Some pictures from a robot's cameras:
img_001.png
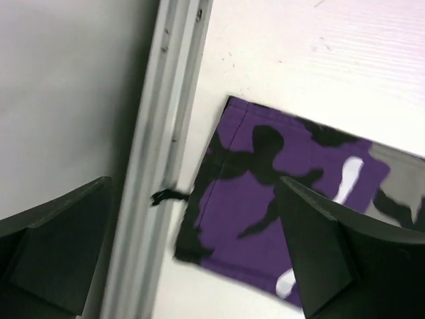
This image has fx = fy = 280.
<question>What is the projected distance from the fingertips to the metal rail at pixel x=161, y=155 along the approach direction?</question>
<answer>106 mm</answer>
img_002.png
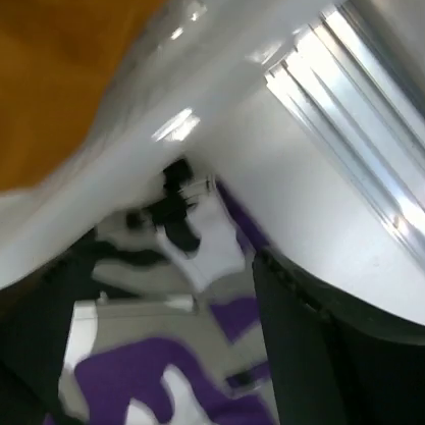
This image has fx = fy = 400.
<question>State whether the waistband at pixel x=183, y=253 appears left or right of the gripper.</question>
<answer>right</answer>
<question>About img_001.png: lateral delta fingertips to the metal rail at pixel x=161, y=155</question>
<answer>41 mm to the left</answer>
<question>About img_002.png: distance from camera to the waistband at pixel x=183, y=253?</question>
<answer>247 mm</answer>
